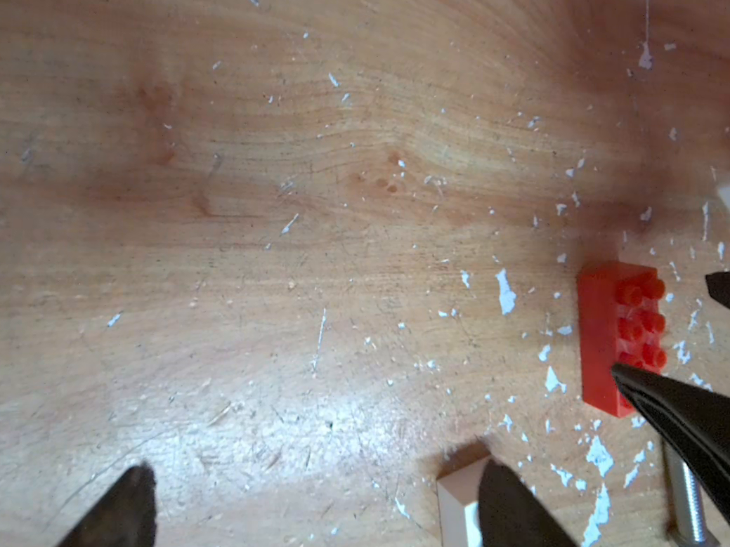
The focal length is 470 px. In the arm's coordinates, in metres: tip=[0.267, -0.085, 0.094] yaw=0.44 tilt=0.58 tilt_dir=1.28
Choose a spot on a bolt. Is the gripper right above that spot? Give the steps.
Bolt: at (698, 545)
Where the gripper would land: (221, 362)
Offset right in the image ≈ 0.262 m
Offset up in the image ≈ -0.128 m
Image right, in the arm's axes = (cos(yaw), sin(yaw)) = (cos(0.44), sin(0.44)) = (0.905, 0.426)
Image up, in the arm's axes = (-sin(yaw), cos(yaw)) = (-0.426, 0.905)
Move = offset right × image right + offset up × image up = 0.262 × (0.905, 0.426) + (-0.128) × (-0.426, 0.905) = (0.292, -0.004) m
New position = tip + move = (0.267, -0.085) + (0.292, -0.004) = (0.559, -0.089) m
Length of the move = √(0.292² + (-0.004)²) = 0.292 m
Lined up (within 0.02 m)? 0.292 ≥ 0.02, so no
